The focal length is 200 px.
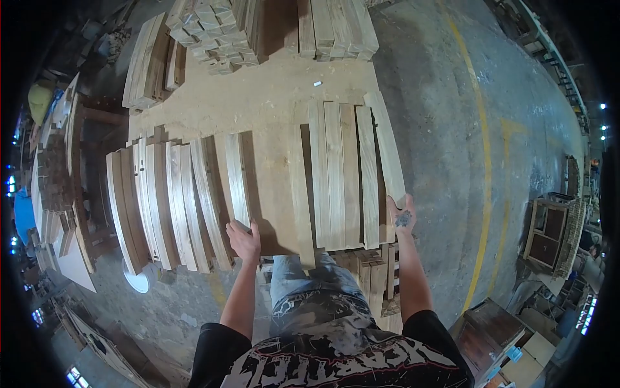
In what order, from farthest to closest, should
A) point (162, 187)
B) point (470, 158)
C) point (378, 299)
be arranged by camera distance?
point (470, 158), point (378, 299), point (162, 187)

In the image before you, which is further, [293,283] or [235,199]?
[293,283]

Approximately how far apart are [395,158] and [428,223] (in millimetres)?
1057

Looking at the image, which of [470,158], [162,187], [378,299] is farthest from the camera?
[470,158]

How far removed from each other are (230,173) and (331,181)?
304 mm

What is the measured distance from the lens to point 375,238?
60.3 cm

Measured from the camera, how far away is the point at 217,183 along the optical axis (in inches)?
23.78

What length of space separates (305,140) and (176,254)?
1.991 ft

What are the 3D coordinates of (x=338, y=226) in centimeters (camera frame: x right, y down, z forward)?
(7.9, 8.8, 59.7)

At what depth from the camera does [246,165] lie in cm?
60.5

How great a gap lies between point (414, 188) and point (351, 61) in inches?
40.48

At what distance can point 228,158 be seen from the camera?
1.829 ft

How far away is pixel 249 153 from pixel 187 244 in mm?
385

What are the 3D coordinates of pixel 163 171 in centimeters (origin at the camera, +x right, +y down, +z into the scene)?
(-51.5, -8.9, 54.0)

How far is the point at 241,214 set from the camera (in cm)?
58.0

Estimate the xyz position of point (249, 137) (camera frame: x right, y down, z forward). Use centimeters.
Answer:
(-20.1, -18.9, 58.9)

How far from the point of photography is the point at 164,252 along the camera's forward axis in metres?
0.534

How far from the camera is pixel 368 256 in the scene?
1.148 m

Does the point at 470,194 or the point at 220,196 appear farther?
the point at 470,194

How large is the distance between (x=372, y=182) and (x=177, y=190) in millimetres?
638

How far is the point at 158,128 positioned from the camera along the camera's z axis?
547mm

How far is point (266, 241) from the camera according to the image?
0.647 meters
